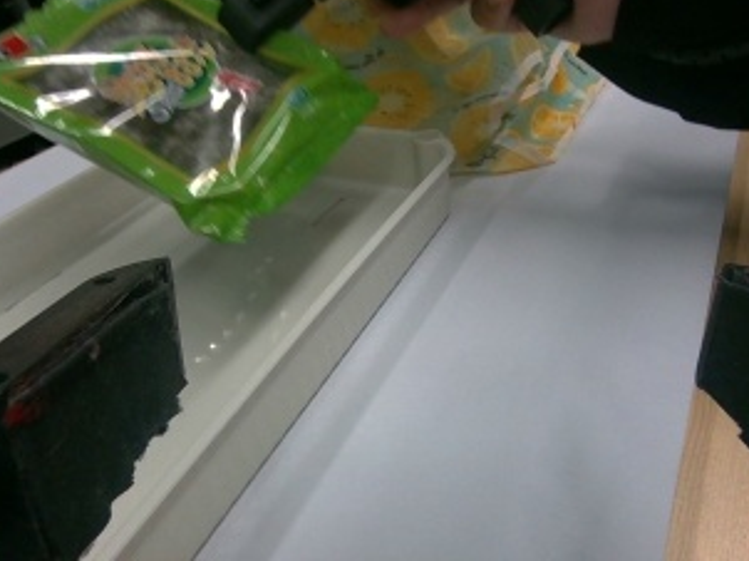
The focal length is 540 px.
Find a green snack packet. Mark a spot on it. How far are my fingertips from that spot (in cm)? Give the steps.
Where the fingertips would meet: pixel (438, 294), depth ≈ 11.2 cm
Green snack packet: pixel (217, 122), depth ≈ 22.9 cm
Forward = object depth − fingertip depth = 22.9 − 11.2 = 11.7 cm
Right of the fingertips ≈ -8.3 cm
Down from the fingertips ≈ -6.6 cm
Total distance = √(forward² + right² + down²) = √(11.7² + (-8.3)² + (-6.6)²) = 15.8 cm
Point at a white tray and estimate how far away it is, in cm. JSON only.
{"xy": [281, 294], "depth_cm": 26.8}
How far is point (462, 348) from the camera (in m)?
0.227
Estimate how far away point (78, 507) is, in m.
0.068
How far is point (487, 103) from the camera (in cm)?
31.5
